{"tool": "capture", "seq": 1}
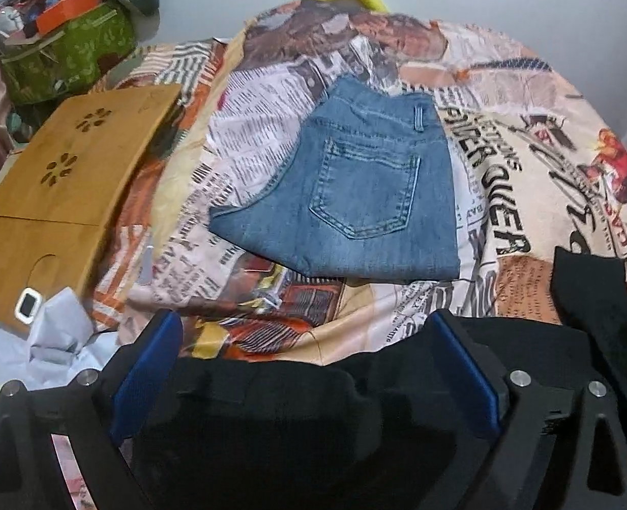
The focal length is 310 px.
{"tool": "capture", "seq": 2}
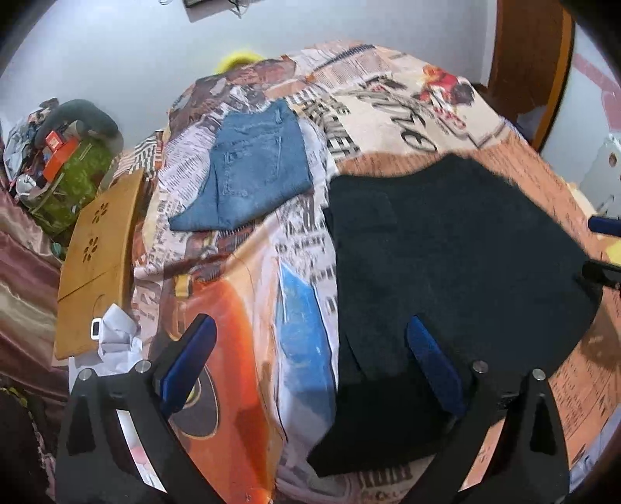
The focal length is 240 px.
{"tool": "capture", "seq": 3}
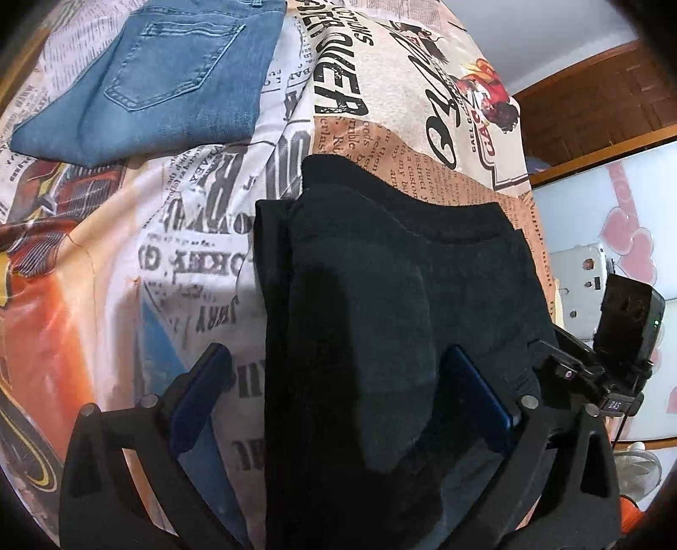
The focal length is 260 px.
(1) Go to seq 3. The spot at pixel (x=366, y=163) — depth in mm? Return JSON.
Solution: {"value_mm": 181}
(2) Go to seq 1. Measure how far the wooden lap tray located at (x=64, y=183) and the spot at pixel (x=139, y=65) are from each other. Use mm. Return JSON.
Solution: {"value_mm": 452}
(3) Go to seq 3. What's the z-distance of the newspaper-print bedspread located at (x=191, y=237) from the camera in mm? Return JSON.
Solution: {"value_mm": 129}
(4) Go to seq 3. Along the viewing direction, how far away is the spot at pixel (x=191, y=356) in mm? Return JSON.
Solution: {"value_mm": 107}
